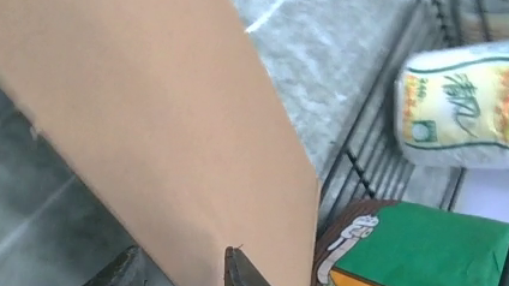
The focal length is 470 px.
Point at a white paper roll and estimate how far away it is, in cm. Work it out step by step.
Position in the image: (472, 103)
Edges: (477, 46), (477, 167)
Apparent size = 167 - 46 = 121 px
Actual size ≈ 9.6 cm
Depth = focal length × actual size / apparent size = 470 × 9.6 / 121 = 37.3 cm
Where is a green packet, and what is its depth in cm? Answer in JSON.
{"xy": [400, 268], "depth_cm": 27.9}
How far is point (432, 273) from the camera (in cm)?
26.4
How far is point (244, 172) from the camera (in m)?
0.210
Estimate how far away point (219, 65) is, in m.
0.212
